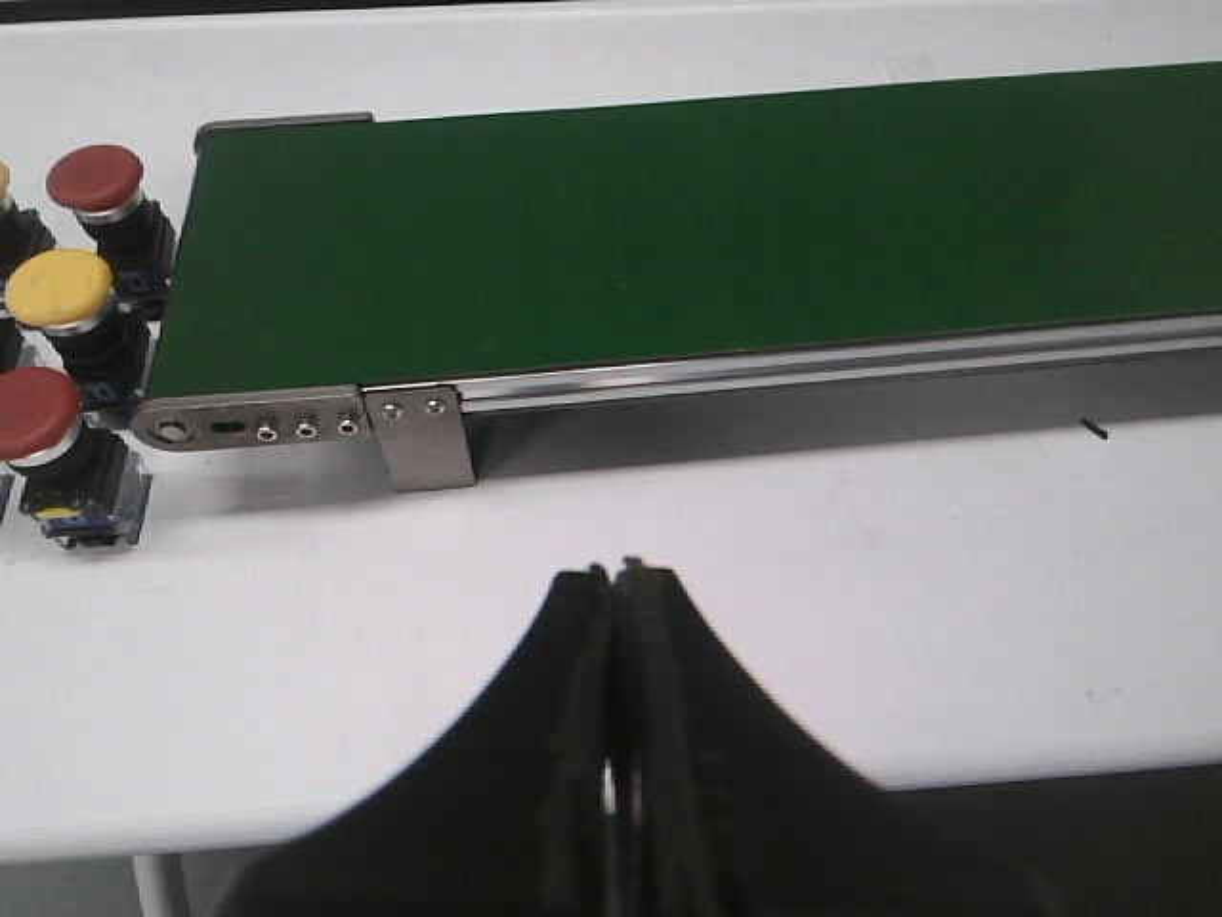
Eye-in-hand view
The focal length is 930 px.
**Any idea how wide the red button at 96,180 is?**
37 millimetres.

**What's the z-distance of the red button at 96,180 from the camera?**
396 millimetres.

